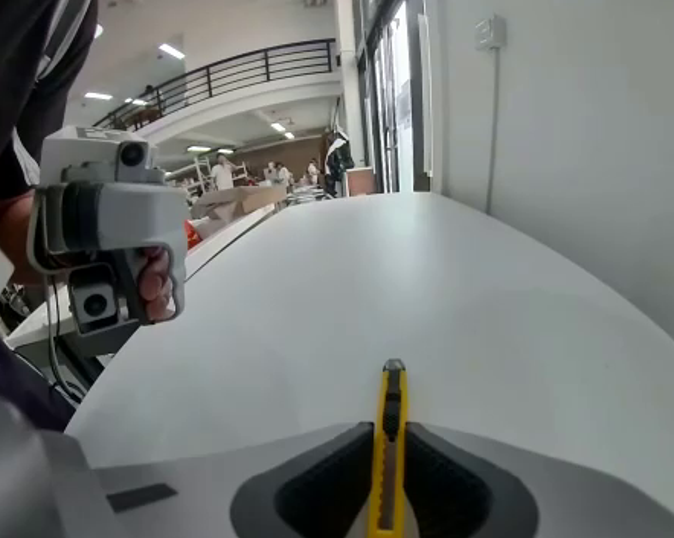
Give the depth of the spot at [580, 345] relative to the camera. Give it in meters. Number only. 0.12
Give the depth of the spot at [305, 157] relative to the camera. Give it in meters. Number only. 5.42
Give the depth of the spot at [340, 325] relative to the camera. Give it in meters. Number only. 0.22
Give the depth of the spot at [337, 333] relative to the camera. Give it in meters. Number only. 0.21
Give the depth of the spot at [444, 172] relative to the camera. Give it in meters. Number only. 0.89
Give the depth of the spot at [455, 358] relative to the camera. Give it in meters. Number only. 0.15
